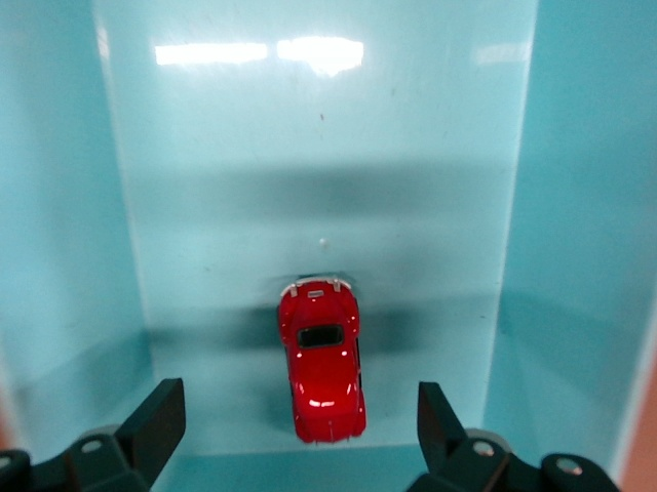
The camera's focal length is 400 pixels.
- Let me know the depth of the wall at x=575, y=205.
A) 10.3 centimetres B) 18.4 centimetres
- B)
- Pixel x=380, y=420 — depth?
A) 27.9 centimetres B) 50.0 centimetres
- A)
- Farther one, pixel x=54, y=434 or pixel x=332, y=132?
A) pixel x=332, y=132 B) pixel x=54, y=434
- A)
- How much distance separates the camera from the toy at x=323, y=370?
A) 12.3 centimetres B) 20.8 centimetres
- B)
